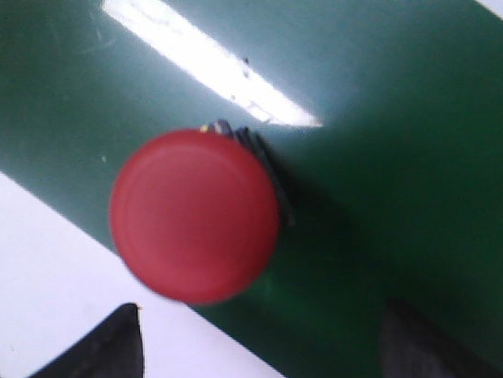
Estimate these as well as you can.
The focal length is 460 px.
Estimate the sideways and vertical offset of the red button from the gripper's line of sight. 1.8 cm left, 3.4 cm up.
